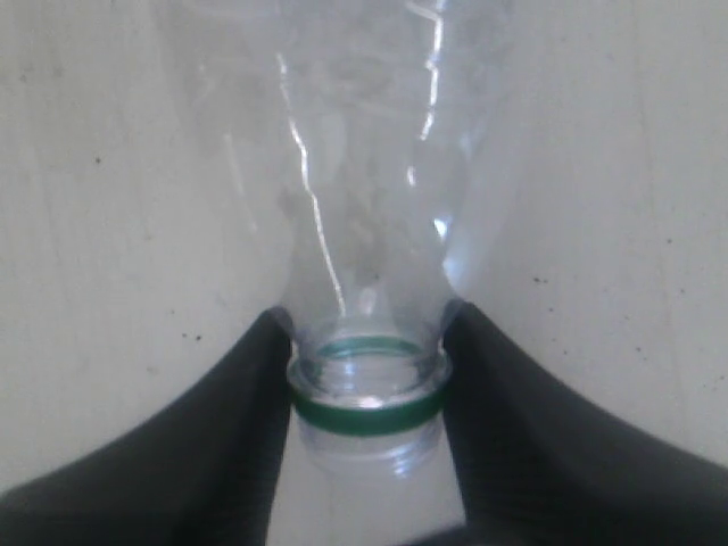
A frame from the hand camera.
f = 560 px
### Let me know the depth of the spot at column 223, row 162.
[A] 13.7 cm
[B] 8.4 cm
A

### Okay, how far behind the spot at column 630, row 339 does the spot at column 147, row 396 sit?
2.6 cm

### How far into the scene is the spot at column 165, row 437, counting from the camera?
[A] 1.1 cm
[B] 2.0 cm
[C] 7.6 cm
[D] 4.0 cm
C

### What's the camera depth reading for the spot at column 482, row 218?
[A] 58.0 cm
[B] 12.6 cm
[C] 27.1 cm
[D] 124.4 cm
B

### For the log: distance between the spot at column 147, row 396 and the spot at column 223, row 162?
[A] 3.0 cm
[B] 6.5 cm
B

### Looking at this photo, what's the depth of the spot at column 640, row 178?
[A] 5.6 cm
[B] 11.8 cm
B

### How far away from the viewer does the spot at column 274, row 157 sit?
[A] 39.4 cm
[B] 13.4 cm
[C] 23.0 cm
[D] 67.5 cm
B

